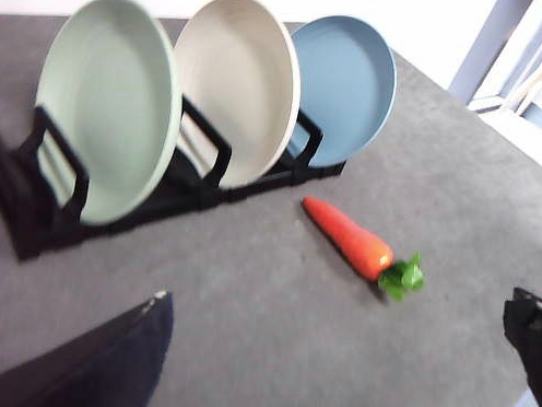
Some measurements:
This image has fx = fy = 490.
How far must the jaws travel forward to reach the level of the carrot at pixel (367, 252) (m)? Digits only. 0.386
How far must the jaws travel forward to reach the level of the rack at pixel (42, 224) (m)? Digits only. 0.286
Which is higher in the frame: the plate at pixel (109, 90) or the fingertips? the plate at pixel (109, 90)
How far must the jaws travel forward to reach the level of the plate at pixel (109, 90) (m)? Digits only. 0.372
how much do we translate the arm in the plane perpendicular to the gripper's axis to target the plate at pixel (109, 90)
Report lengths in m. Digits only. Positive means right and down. (-0.223, -0.009)
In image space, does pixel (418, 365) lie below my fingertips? yes
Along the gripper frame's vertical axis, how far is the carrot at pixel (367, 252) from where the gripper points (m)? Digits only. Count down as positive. 0.170
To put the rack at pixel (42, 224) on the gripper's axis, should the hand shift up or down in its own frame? down
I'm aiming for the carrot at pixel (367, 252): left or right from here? right
